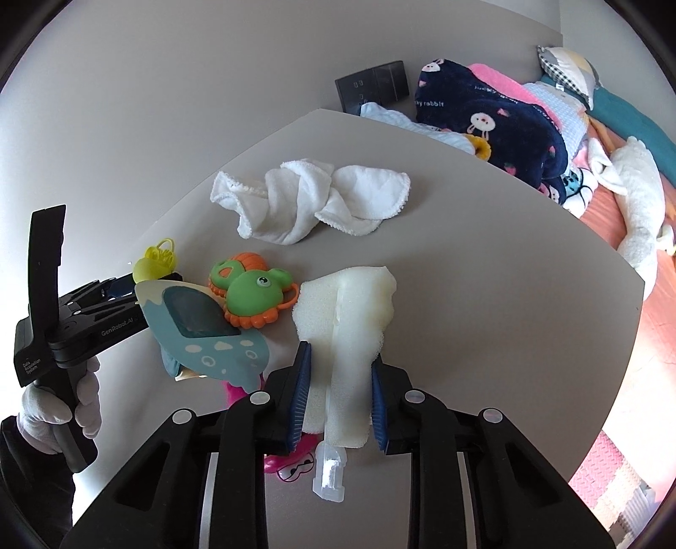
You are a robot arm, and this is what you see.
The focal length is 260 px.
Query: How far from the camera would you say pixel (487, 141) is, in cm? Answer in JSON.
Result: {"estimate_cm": 30.3}
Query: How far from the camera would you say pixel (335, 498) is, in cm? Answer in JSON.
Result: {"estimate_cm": 9.2}
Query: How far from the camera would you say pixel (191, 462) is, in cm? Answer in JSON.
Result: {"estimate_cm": 5.0}
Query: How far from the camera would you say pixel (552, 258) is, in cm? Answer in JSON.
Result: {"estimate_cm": 14.2}
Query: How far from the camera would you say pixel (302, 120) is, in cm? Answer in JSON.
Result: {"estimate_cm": 33.4}
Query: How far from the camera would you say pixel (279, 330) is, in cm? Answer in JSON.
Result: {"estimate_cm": 16.7}
